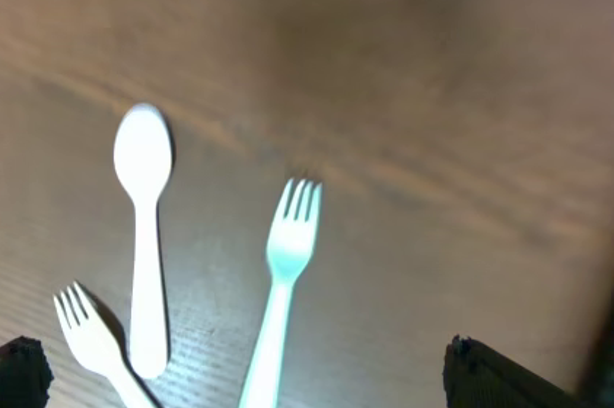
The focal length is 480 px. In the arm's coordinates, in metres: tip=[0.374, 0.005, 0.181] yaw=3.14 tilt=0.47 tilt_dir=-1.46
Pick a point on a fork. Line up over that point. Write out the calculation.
Fork: pixel (290, 241)
Spot straight below the gripper: (257, 257)
Gap right in the picture ≈ 0.020 m
Gap up in the picture ≈ 0.010 m
Picture right, in the arm's axes = (cos(yaw), sin(yaw)) = (cos(3.14), sin(3.14)) = (-1.000, 0.002)
Picture up, in the arm's axes = (-sin(yaw), cos(yaw)) = (-0.002, -1.000)
Move = gap right × picture right + gap up × picture up = 0.020 × (-1.000, 0.002) + 0.010 × (-0.002, -1.000) = (-0.020, -0.010) m
New position = tip + move = (0.374, 0.005) + (-0.020, -0.010) = (0.354, -0.005) m
Length of the move = √((-0.020)² + (-0.010)²) = 0.022 m
Lined up before moving (within 0.02 m)? 0.022 ≥ 0.02, so no
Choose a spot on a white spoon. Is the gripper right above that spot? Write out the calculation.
White spoon: pixel (142, 140)
Spot straight below the gripper: (257, 257)
Gap right in the picture ≈ -0.068 m
Gap up in the picture ≈ 0.068 m
Picture right, in the arm's axes = (cos(yaw), sin(yaw)) = (cos(3.14), sin(3.14)) = (-1.000, 0.002)
Picture up, in the arm's axes = (-sin(yaw), cos(yaw)) = (-0.002, -1.000)
Move = gap right × picture right + gap up × picture up = -0.068 × (-1.000, 0.002) + 0.068 × (-0.002, -1.000) = (0.068, -0.068) m
New position = tip + move = (0.374, 0.005) + (0.068, -0.068) = (0.442, -0.063) m
Length of the move = √(0.068² + (-0.068)²) = 0.096 m
Lined up (within 0.02 m)? 0.096 ≥ 0.02, so no
